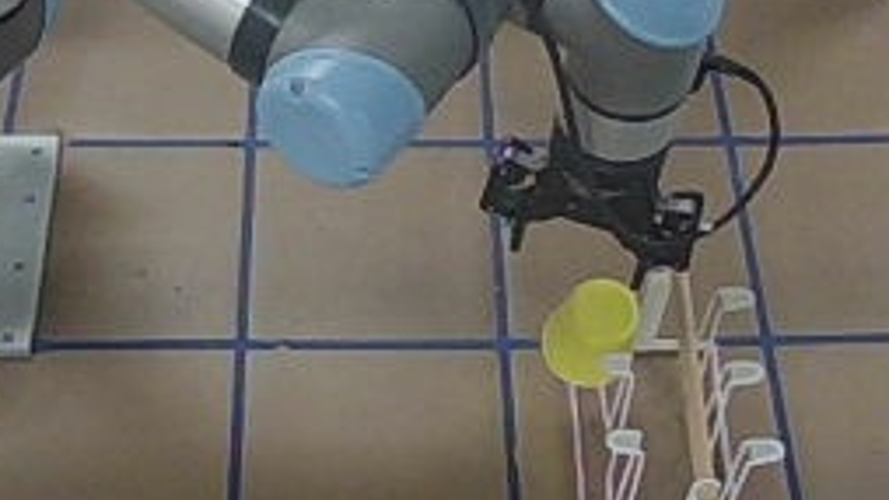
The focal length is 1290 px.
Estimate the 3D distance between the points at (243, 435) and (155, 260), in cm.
20.9
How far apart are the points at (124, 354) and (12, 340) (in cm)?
10.2
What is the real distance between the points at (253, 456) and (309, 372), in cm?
9.5
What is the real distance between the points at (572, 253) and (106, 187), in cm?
46.0
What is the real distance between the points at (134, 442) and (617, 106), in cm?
56.9
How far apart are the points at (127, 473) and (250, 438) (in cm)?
11.0
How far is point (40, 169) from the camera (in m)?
1.269
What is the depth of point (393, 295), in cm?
121.3
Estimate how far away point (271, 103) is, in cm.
64.9
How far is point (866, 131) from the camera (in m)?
1.302
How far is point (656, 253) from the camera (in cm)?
89.5
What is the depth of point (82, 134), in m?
1.306
